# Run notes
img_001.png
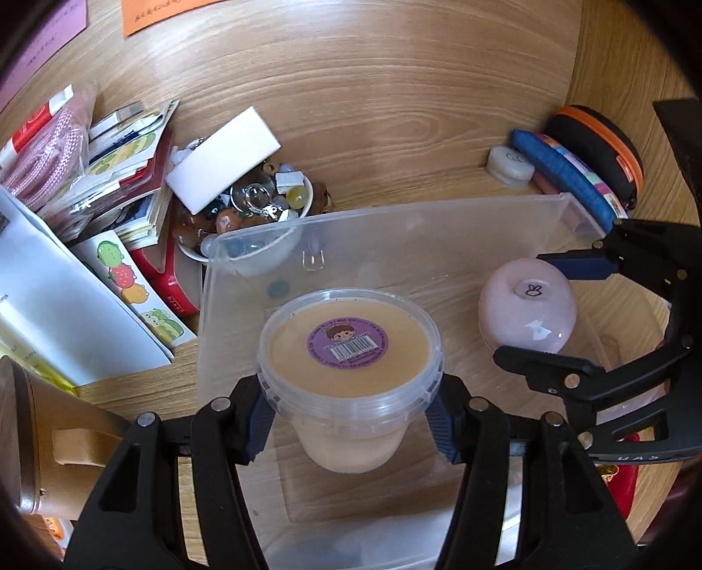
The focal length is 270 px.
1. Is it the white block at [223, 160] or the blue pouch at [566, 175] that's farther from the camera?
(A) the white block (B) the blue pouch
(B)
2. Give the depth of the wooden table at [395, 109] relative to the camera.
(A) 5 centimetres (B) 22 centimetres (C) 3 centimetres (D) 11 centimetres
(B)
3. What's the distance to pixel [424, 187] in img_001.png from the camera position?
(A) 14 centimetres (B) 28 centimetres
(B)
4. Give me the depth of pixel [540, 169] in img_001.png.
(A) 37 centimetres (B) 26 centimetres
(B)
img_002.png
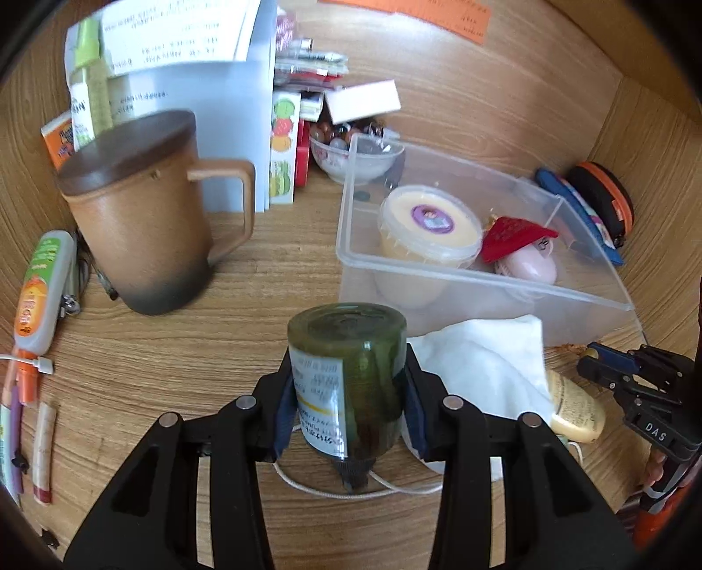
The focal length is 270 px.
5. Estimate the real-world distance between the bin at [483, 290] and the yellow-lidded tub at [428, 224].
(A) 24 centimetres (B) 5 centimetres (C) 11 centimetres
(B)
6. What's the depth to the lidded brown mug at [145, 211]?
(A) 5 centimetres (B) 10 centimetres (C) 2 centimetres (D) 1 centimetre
(B)
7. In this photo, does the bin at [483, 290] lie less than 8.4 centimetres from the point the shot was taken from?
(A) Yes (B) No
(B)
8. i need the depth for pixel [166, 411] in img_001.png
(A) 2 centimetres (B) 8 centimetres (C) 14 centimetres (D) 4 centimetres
(C)
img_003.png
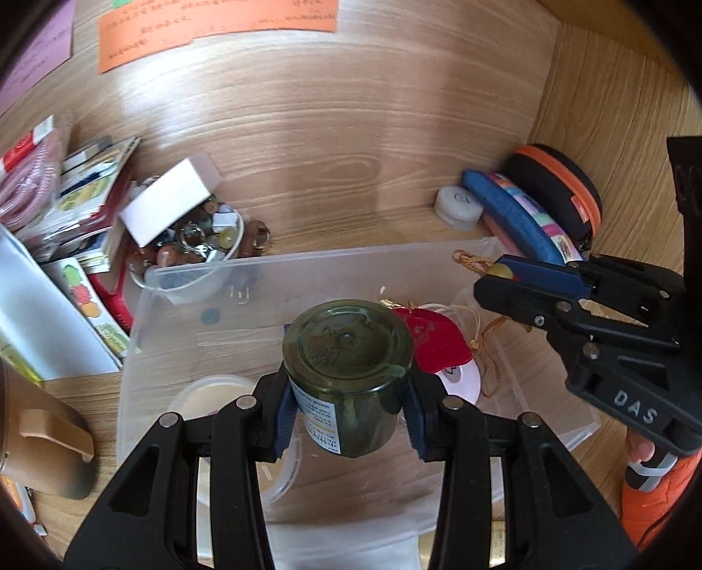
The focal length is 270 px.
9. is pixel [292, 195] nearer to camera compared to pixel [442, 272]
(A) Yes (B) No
(B)
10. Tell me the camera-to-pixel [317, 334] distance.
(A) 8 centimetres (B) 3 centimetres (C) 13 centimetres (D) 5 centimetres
(A)
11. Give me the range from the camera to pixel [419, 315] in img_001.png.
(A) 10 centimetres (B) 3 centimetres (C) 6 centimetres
(A)
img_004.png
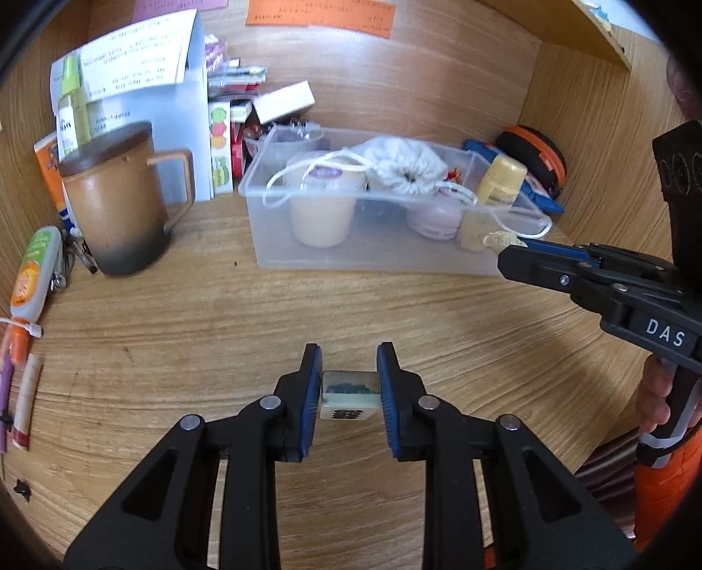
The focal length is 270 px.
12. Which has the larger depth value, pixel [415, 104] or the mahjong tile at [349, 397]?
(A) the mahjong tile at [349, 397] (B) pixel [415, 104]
(B)
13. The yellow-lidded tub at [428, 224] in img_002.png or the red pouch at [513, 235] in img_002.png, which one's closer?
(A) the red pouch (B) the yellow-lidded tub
(B)
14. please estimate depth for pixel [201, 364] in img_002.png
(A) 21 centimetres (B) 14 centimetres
(B)
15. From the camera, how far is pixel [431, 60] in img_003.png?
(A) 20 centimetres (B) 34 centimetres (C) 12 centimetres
(A)
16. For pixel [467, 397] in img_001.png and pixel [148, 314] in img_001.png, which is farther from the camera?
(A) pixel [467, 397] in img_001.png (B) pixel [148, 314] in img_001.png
(B)
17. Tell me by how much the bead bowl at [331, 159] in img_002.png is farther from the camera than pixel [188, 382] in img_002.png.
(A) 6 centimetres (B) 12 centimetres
(B)
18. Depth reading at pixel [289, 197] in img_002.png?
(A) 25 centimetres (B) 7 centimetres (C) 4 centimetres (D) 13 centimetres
(A)
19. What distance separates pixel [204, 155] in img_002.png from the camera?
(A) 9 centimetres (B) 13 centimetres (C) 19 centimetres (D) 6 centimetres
(C)
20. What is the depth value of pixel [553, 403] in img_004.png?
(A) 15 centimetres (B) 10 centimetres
(A)
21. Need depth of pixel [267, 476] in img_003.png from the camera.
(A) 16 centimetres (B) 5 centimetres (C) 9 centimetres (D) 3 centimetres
(C)
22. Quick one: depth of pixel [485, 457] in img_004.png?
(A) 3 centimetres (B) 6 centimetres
(B)
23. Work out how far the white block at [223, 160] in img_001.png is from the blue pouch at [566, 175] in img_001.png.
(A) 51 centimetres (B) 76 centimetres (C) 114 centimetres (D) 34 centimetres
(D)
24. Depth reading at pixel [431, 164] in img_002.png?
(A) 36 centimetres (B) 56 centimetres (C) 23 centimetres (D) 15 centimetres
(C)
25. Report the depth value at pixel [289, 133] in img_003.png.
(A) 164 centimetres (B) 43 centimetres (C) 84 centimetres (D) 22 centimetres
(D)
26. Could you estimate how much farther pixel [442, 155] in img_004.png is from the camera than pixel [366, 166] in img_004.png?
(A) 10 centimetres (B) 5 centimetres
(A)
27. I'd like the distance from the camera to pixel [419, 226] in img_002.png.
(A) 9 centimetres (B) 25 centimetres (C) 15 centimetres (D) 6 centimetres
(C)
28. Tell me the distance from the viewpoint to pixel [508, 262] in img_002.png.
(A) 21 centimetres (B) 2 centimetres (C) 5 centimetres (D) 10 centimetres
(A)
